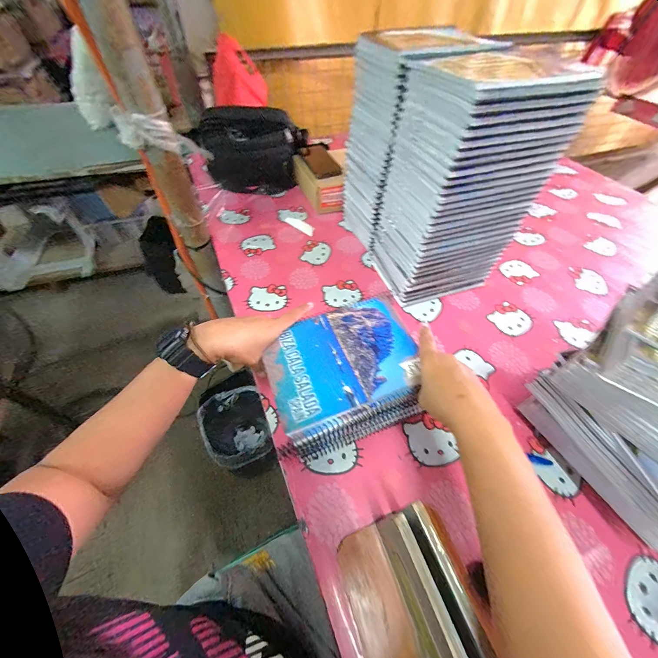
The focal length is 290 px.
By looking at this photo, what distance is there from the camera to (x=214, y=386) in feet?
3.397

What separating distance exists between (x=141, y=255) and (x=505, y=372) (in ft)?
6.289

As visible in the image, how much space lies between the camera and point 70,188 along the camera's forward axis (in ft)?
4.205

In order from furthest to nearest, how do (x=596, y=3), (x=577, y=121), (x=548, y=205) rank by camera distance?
(x=596, y=3)
(x=548, y=205)
(x=577, y=121)

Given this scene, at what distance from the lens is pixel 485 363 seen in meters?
0.501

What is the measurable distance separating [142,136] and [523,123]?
59.4cm

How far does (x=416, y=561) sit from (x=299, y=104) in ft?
4.412

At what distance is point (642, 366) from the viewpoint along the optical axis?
0.259 m

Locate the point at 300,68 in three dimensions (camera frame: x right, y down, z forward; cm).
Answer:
(-10.4, -93.2, 102.2)

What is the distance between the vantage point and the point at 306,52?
101.7cm

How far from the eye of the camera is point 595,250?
0.688 meters

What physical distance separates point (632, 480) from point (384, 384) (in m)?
0.279

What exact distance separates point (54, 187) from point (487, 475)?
6.133 feet

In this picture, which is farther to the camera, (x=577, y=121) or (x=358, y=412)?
(x=577, y=121)

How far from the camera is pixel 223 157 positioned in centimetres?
79.8

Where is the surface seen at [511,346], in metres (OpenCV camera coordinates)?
(0.335, 0.031, 0.523)

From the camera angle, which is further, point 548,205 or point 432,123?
point 548,205

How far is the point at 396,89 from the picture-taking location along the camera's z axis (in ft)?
1.421

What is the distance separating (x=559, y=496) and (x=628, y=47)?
5.927 ft

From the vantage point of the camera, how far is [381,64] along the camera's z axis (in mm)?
450

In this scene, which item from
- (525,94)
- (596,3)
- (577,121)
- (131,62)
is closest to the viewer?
(525,94)

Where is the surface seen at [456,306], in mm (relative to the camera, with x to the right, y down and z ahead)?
(259, -46, 577)
